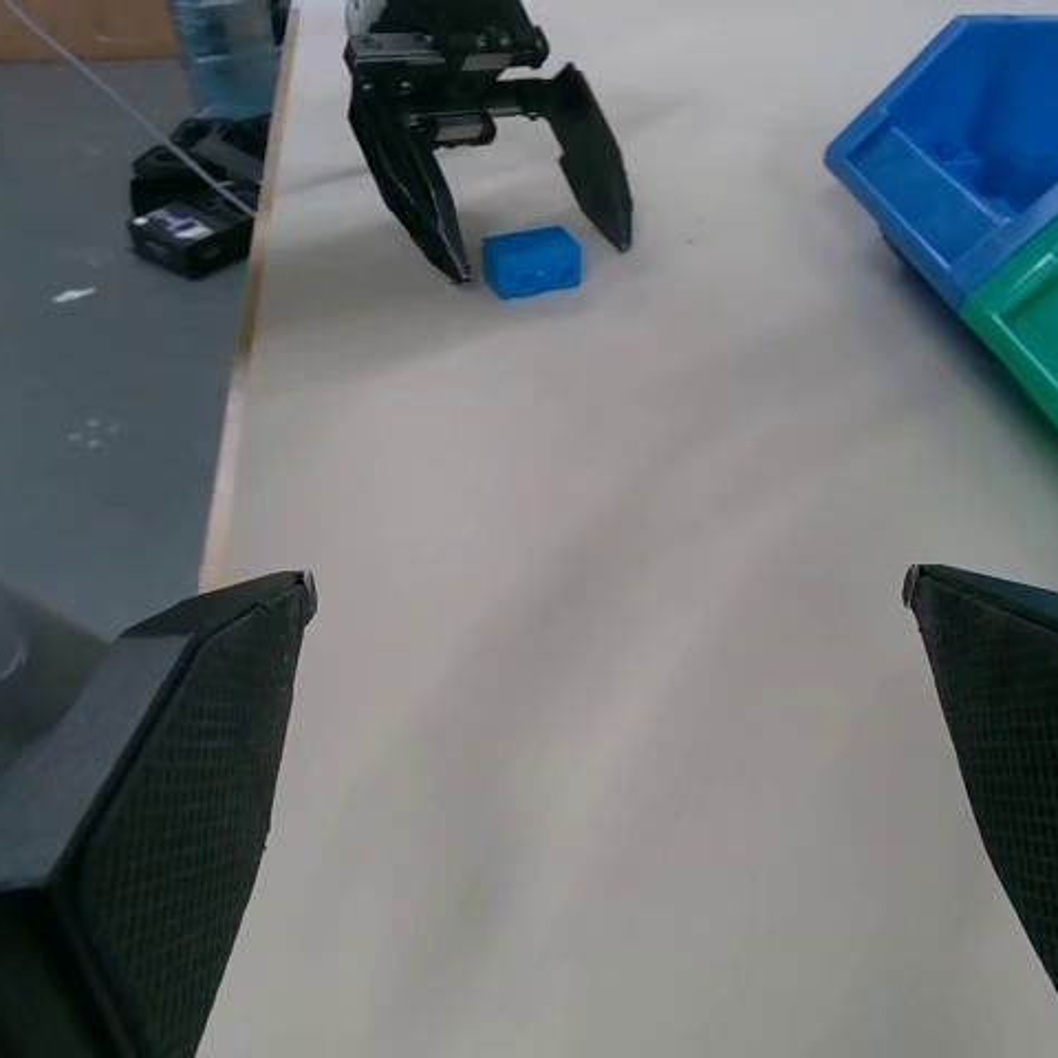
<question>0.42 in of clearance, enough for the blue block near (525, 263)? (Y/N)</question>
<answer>N.</answer>
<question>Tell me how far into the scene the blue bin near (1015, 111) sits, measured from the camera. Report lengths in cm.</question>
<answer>33.1</answer>
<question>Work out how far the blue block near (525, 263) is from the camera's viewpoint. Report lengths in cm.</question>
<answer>29.6</answer>
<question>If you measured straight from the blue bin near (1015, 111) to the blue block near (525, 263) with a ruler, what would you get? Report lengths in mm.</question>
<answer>201</answer>
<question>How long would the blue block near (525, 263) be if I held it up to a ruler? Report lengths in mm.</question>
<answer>34</answer>
